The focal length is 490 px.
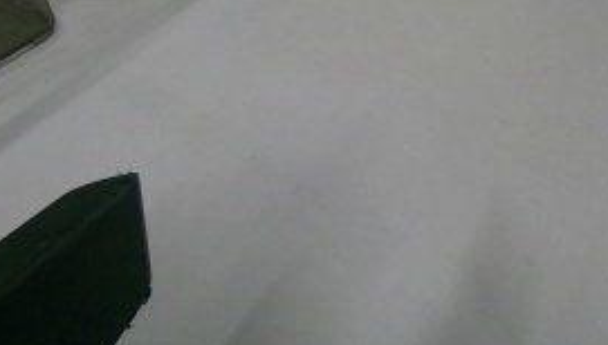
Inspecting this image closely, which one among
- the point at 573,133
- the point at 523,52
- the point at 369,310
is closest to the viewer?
the point at 369,310

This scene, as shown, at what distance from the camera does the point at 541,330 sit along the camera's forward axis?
0.420ft

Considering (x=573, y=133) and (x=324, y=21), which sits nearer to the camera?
(x=573, y=133)

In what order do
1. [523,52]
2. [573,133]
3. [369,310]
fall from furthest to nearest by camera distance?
[523,52], [573,133], [369,310]

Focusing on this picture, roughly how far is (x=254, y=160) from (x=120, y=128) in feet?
0.151

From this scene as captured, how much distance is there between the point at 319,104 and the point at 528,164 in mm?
76

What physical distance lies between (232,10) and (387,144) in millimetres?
93

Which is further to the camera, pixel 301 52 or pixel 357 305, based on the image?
pixel 301 52

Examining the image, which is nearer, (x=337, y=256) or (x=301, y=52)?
(x=337, y=256)

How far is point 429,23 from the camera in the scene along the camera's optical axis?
0.681 feet

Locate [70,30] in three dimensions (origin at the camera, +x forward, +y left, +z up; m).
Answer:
(0.194, 0.090, 0.055)

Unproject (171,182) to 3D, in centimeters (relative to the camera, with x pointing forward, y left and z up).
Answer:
(15.3, 4.0, -0.3)

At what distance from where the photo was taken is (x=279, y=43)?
0.194m

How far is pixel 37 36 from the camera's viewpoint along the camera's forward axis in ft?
0.609

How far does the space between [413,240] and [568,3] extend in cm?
16.1

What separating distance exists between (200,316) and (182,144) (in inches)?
2.31

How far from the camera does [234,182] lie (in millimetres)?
154

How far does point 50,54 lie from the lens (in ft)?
0.606

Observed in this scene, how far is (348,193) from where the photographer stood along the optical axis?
15.3 centimetres

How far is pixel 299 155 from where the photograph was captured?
6.33 inches

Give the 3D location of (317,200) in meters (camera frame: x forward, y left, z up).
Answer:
(0.151, -0.004, -0.009)

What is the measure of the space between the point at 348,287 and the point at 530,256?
0.056 metres

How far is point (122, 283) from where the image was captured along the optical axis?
8.0 cm
